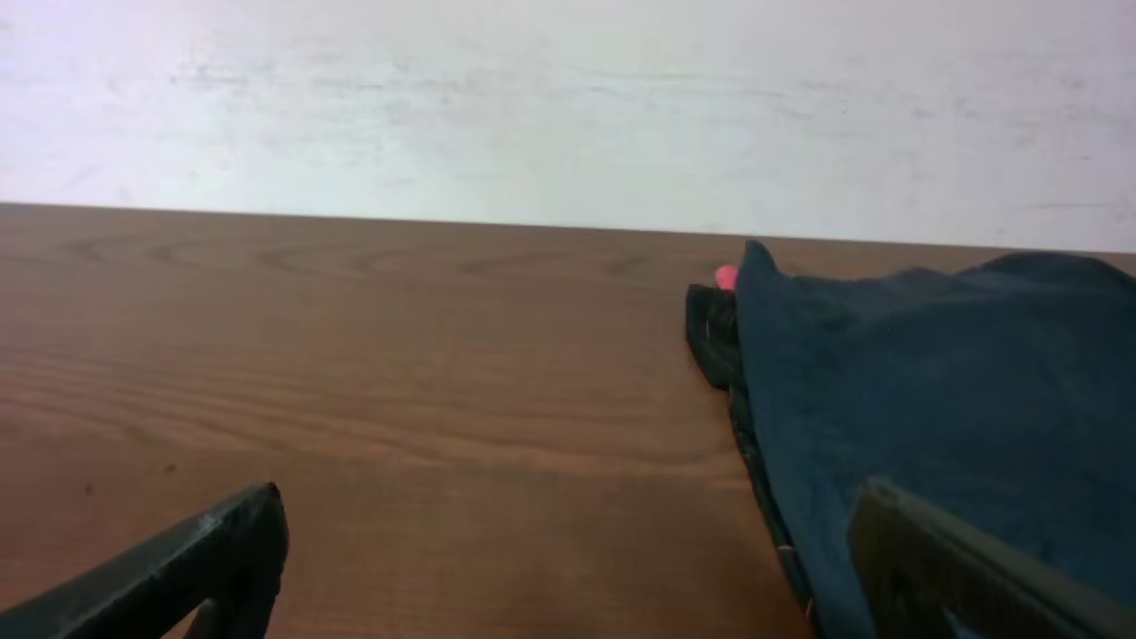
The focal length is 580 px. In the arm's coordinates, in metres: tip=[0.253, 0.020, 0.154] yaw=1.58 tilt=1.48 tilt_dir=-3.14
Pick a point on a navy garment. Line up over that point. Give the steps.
Navy garment: pixel (945, 382)
Spot straight below the gripper: below the image
Offset right in the image ≈ 0.238 m
Offset up in the image ≈ 0.228 m
Image right, in the arm's axes = (cos(yaw), sin(yaw)) = (cos(1.58), sin(1.58)) = (-0.009, 1.000)
Image up, in the arm's axes = (-sin(yaw), cos(yaw)) = (-1.000, -0.009)
Move = offset right · image right + offset up · image up = 0.238 · (-0.009, 1.000) + 0.228 · (-1.000, -0.009) = (-0.230, 0.236) m
Goal = tip + move = (0.253, 0.020) + (-0.230, 0.236) = (0.023, 0.256) m
Distance to move = √((-0.230)² + 0.236²) = 0.330 m
Lined up before moving (within 0.02 m)? 0.330 ≥ 0.02, so no
